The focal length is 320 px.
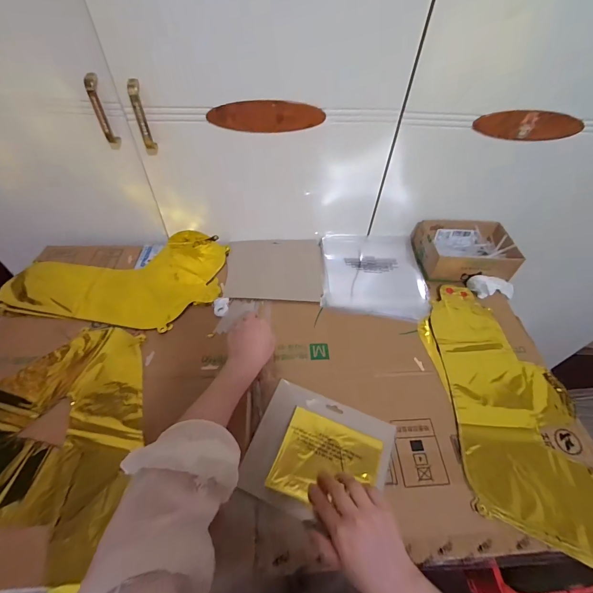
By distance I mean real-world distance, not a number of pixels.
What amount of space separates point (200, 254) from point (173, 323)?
191mm

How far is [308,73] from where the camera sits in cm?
60.8

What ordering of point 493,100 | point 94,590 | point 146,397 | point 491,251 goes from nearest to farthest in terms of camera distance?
point 94,590 → point 146,397 → point 493,100 → point 491,251

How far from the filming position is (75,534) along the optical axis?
40.2cm

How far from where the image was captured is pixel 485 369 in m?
0.565

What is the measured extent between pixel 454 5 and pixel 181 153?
0.504m

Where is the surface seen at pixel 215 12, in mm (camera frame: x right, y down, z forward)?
(-141, -494, 557)

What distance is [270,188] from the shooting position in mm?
703

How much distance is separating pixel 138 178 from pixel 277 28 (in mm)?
379

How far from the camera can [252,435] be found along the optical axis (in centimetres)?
48.1

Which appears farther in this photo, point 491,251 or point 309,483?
point 491,251

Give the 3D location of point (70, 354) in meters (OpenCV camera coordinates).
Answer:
(-0.384, 0.098, 0.546)

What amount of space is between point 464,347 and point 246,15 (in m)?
0.716

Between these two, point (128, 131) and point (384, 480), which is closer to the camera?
point (384, 480)

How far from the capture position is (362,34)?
1.832ft

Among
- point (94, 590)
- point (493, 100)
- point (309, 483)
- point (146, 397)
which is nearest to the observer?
point (94, 590)

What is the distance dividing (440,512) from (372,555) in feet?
0.493

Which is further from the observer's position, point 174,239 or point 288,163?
point 174,239

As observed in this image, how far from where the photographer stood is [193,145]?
0.616 metres

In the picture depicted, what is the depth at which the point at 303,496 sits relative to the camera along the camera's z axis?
42.8 cm

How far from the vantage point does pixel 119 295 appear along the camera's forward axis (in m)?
0.630

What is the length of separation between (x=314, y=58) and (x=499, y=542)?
0.820 metres

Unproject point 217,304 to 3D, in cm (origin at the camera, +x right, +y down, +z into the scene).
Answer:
(-15.2, 1.6, 61.5)
